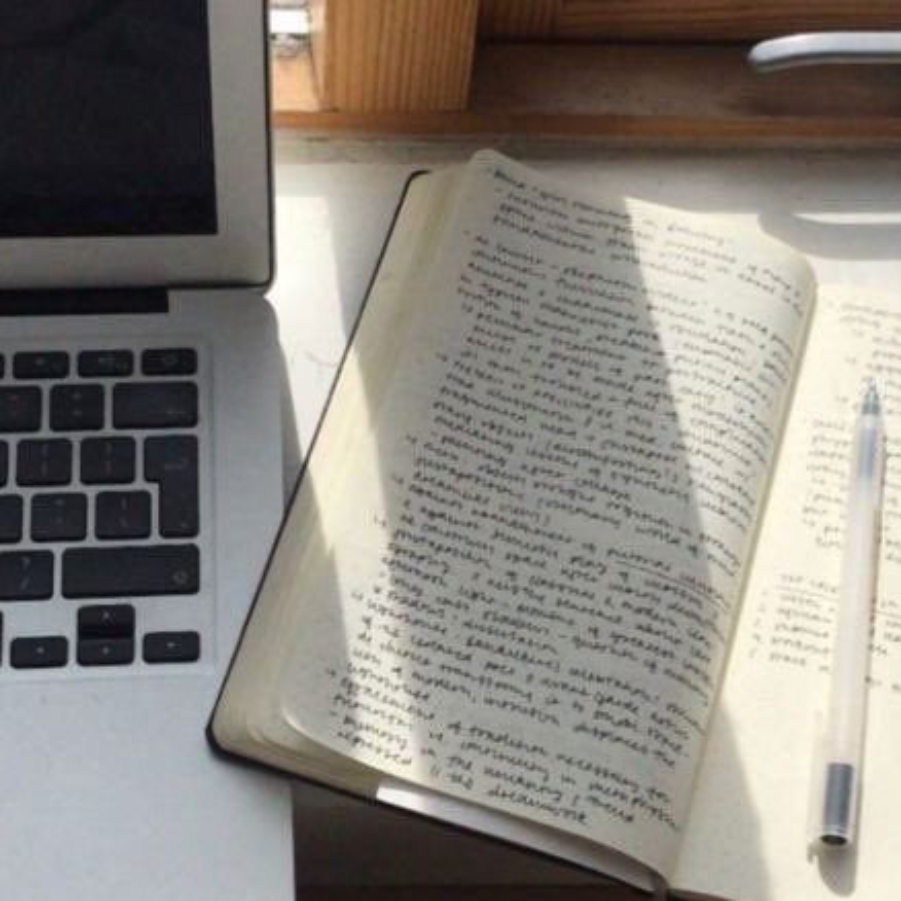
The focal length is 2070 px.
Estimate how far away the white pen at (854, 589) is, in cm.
64.5
